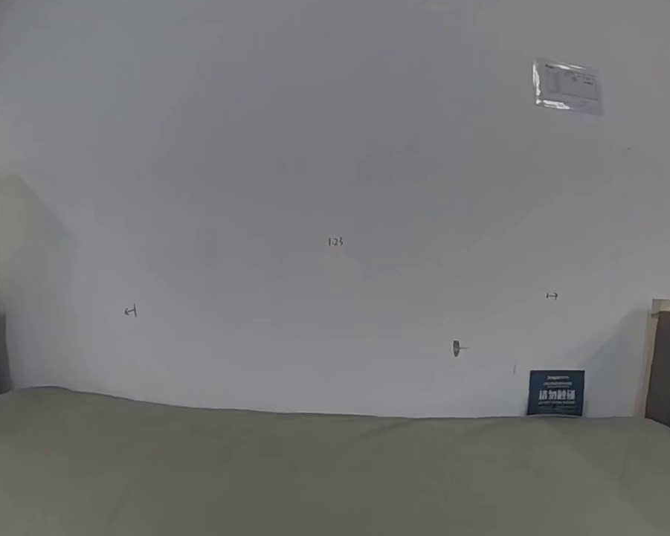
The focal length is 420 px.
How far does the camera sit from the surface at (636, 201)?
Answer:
1.043 m
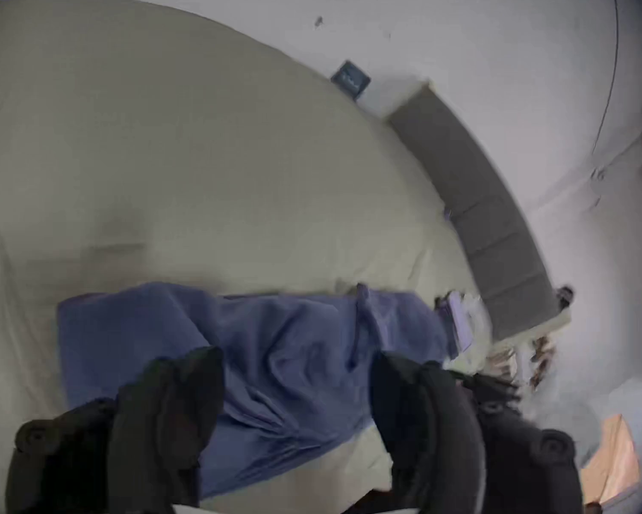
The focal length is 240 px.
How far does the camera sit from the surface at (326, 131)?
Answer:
0.482 m
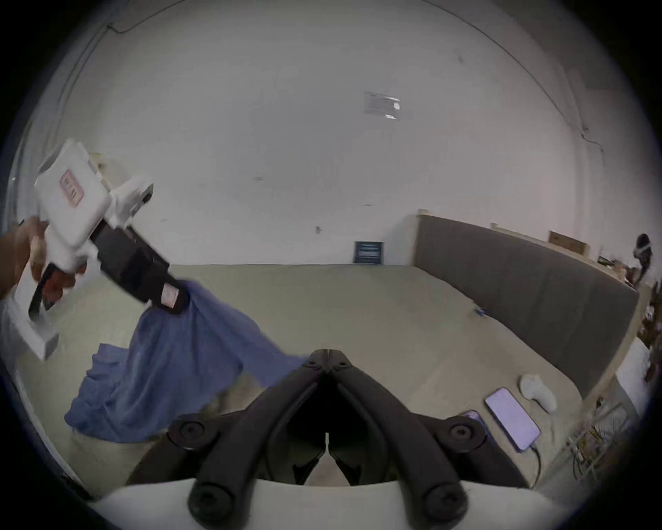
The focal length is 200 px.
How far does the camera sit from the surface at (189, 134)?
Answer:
0.753 m
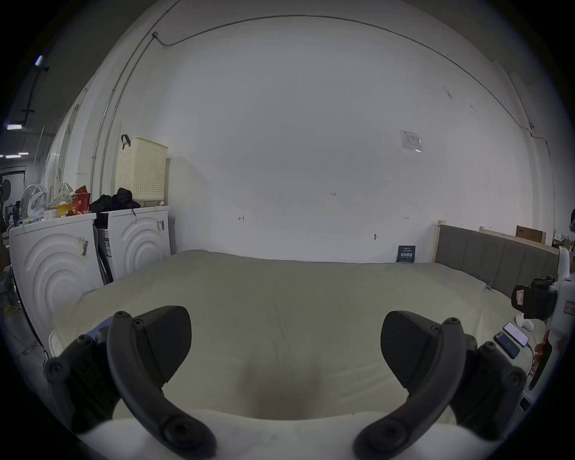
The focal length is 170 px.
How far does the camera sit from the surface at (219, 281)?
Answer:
0.734 m
